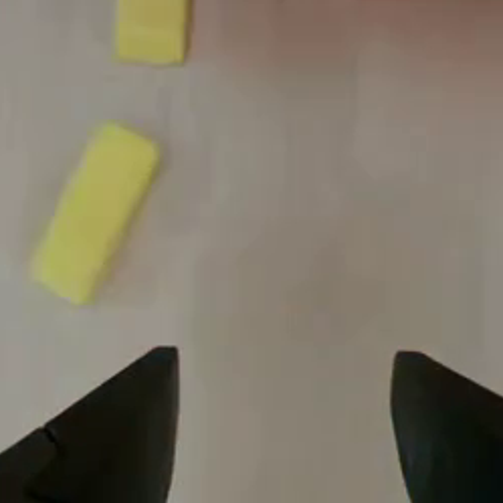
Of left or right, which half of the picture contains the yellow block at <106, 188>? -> left
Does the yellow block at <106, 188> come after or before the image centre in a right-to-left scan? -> after
